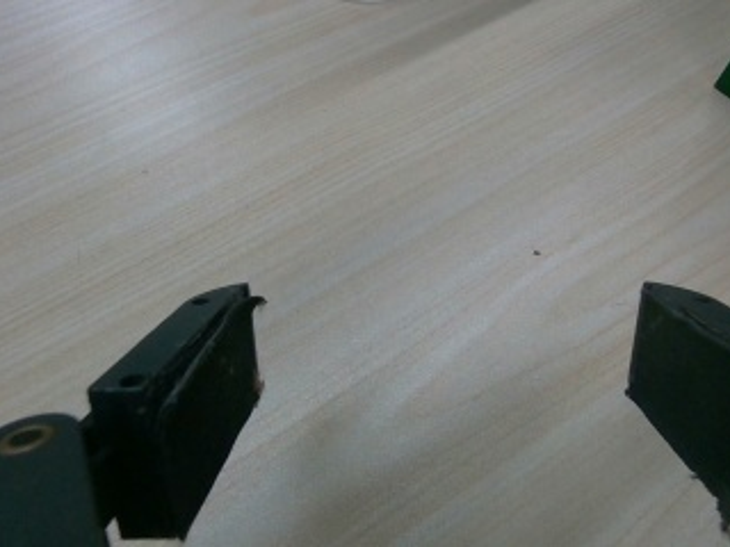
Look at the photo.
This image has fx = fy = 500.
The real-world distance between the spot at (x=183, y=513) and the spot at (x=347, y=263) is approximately nine centimetres.
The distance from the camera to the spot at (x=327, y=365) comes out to thirteen centimetres.
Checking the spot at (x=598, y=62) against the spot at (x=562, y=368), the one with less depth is the spot at (x=562, y=368).
